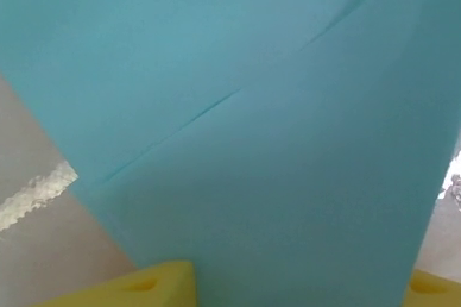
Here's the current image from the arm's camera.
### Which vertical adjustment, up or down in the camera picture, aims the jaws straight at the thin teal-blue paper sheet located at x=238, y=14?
up

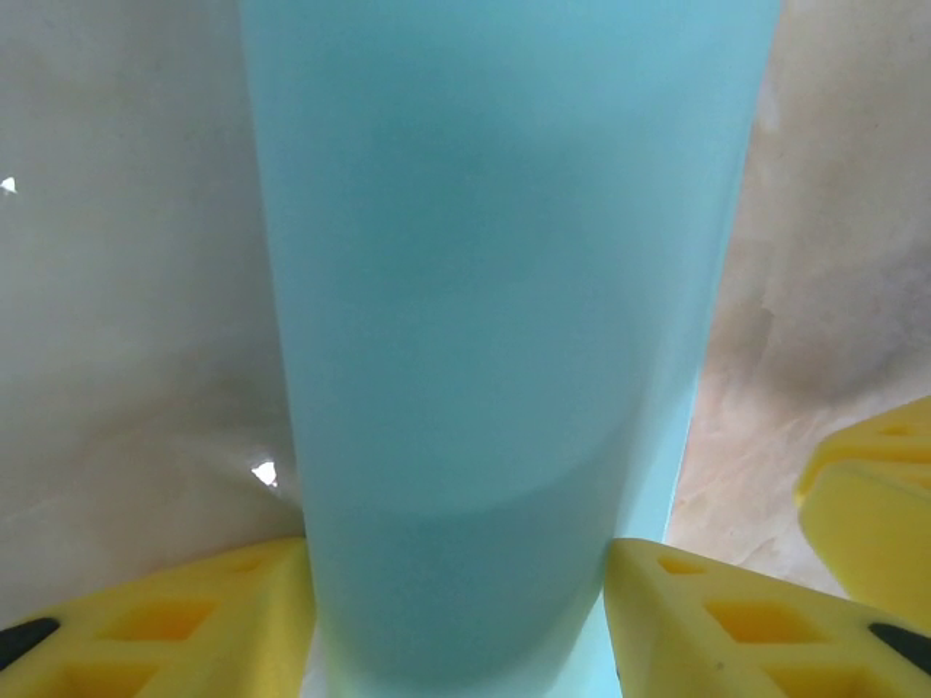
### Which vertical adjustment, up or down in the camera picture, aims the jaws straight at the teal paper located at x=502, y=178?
up

